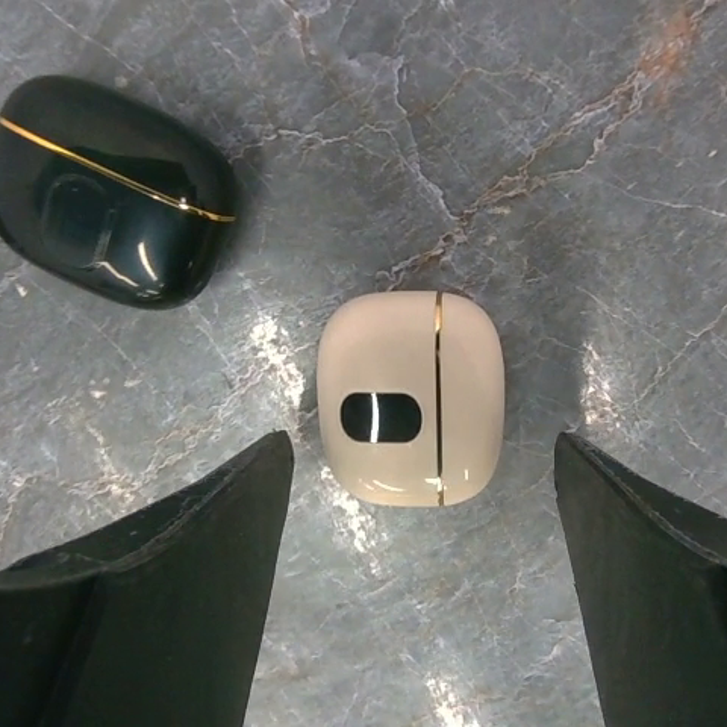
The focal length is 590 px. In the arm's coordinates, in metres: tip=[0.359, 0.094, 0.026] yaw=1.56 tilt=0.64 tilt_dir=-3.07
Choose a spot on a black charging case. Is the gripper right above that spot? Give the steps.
Black charging case: pixel (105, 193)
Going straight down, the gripper lands at: (422, 447)
Error right in the image ≈ -0.068 m
Error up in the image ≈ 0.061 m
Image right, in the arm's axes = (cos(yaw), sin(yaw)) = (cos(1.56), sin(1.56)) = (0.011, 1.000)
Image up, in the arm's axes = (-sin(yaw), cos(yaw)) = (-1.000, 0.011)
Move = error right × image right + error up × image up = -0.068 × (0.011, 1.000) + 0.061 × (-1.000, 0.011) = (-0.062, -0.067) m
Target = tip + move = (0.359, 0.094) + (-0.062, -0.067) = (0.297, 0.027) m
Length of the move = √((-0.062)² + (-0.067)²) = 0.091 m
Lined up (within 0.02 m)? 0.091 ≥ 0.02, so no
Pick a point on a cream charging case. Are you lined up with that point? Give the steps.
Cream charging case: pixel (411, 362)
Going straight down, the gripper lands at: (422, 447)
Error right in the image ≈ -0.002 m
Error up in the image ≈ 0.025 m
Image right, in the arm's axes = (cos(yaw), sin(yaw)) = (cos(1.56), sin(1.56)) = (0.011, 1.000)
Image up, in the arm's axes = (-sin(yaw), cos(yaw)) = (-1.000, 0.011)
Move = error right × image right + error up × image up = -0.002 × (0.011, 1.000) + 0.025 × (-1.000, 0.011) = (-0.025, -0.002) m
Target = tip + move = (0.359, 0.094) + (-0.025, -0.002) = (0.334, 0.092) m
Length of the move = √((-0.025)² + (-0.002)²) = 0.025 m
Lined up (within 0.02 m)? 0.025 ≥ 0.02, so no
